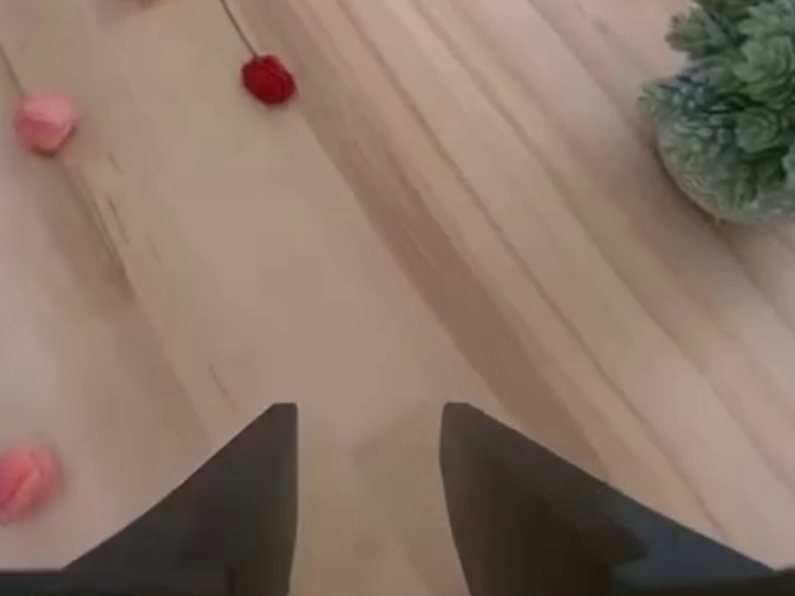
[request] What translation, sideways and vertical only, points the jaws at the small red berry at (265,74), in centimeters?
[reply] left 3.6; up 5.2
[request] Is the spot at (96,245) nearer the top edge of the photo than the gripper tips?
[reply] yes
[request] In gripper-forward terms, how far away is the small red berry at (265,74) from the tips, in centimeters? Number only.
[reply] 23.9
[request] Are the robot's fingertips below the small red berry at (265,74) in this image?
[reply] yes
